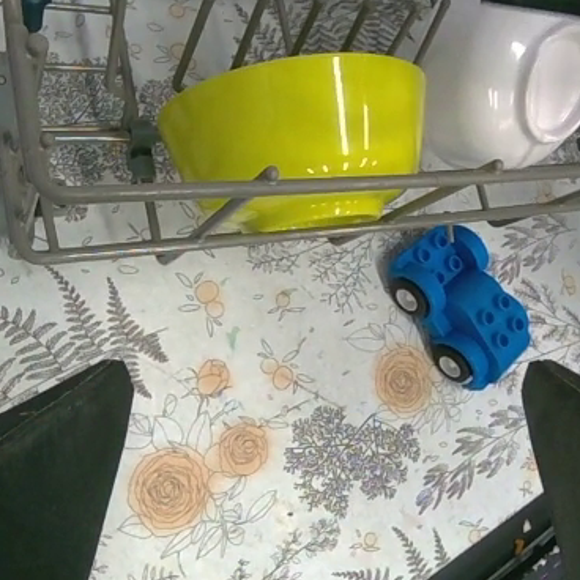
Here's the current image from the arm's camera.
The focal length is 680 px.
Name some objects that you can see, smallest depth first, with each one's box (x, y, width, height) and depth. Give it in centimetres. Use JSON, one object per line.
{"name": "yellow bowl", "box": [159, 54, 265, 178], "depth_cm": 23.6}
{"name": "blue toy car", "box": [388, 225, 142, 164], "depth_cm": 38.7}

